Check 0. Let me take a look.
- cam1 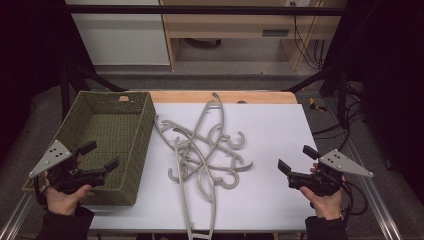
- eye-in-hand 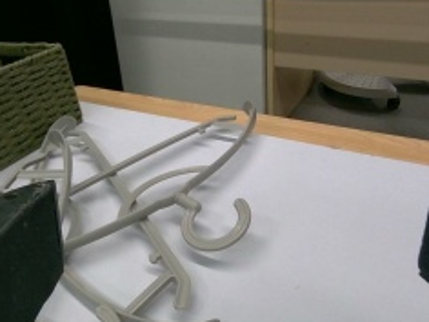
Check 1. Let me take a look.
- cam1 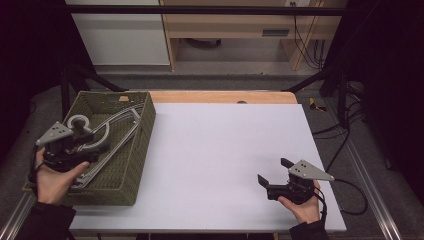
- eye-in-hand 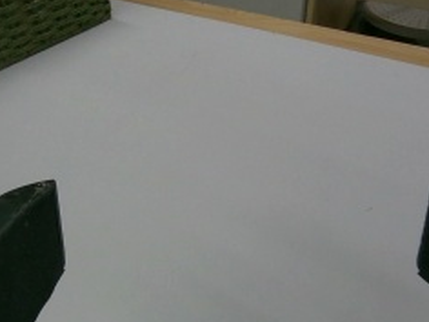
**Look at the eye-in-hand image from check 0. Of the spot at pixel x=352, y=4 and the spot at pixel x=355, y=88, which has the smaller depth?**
the spot at pixel x=352, y=4

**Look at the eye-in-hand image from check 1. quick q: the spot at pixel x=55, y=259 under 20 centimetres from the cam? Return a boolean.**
true

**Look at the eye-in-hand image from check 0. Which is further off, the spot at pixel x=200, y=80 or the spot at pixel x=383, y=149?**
Looks like the spot at pixel x=200, y=80.

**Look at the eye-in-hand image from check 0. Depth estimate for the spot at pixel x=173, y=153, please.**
Its depth is about 50.5 centimetres.

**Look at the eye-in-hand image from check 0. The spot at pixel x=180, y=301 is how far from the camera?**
Roughly 29.6 centimetres from the viewpoint.

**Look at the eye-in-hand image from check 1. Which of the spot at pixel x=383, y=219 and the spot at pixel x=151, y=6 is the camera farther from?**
The spot at pixel x=151, y=6 is the farther one.

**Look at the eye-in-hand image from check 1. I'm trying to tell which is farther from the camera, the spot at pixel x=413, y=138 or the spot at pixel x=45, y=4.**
The spot at pixel x=45, y=4 is the more distant one.

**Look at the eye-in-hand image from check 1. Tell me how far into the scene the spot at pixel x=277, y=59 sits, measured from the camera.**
Roughly 42.5 centimetres.

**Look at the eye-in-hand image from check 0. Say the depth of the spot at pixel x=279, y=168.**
It's roughly 45.6 centimetres from the lens.

